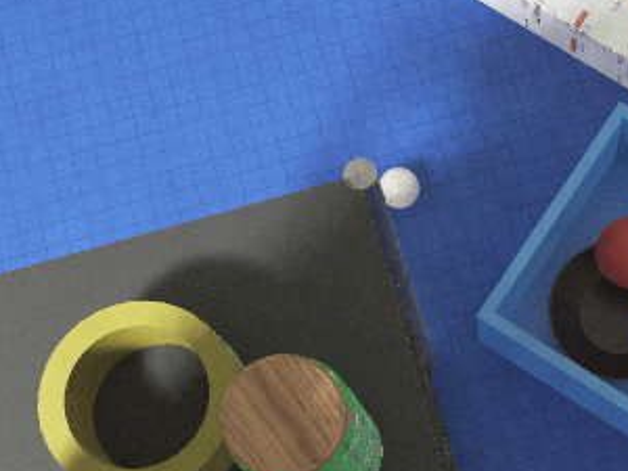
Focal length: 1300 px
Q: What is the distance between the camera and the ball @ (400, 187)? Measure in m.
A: ~1.36 m
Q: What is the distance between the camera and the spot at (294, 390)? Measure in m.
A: ~0.59 m
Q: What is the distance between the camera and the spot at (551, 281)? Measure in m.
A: ~1.35 m
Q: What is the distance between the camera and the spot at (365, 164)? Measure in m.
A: ~0.77 m
